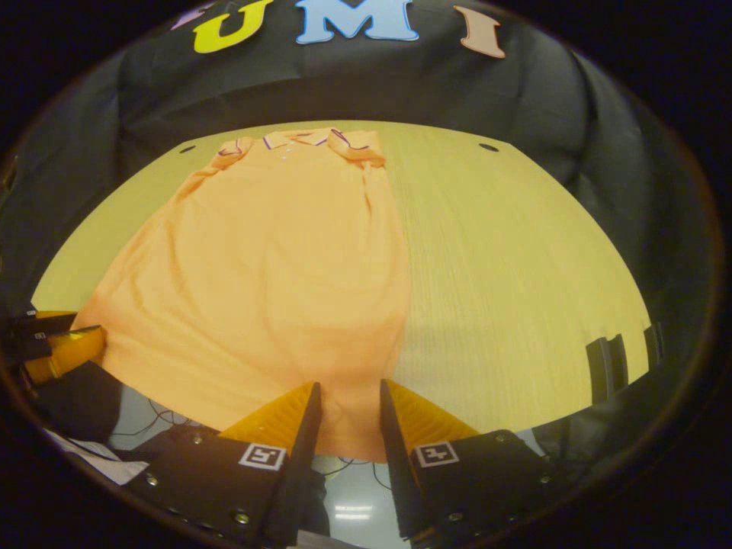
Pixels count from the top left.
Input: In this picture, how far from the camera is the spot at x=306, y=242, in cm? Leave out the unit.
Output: 21.8
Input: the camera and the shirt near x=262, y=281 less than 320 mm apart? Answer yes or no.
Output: yes
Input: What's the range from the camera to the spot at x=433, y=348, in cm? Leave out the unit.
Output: 16.1
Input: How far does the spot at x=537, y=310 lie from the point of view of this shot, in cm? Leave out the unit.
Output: 18.5
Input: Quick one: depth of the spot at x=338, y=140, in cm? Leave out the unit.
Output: 35.6
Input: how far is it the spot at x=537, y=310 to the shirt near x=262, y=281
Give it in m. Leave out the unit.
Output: 0.246
